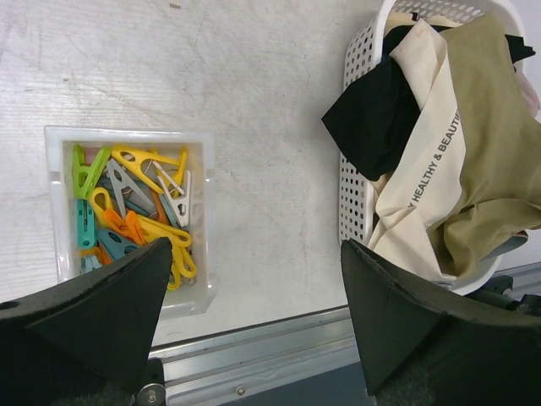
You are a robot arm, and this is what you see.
### Please give distance of the point at <184, 193> from the point at <363, 117>. Use cm. Format: JSON
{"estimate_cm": 18.1}

### Need to know the nearer one: the point at <363, 117> or the point at <55, 201>. Format: JSON
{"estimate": "point at <55, 201>"}

### Tell me the distance from the camera to the point at <132, 371>. Use cm. Format: JSON
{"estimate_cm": 10.7}

### For this image, is the camera closer to the point at <340, 227> or not, when compared with the point at <184, 193>? Format: JSON
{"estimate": false}

### Could you estimate how far the point at <494, 29> is from the camera, in cm? Format: JSON
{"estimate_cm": 31.9}

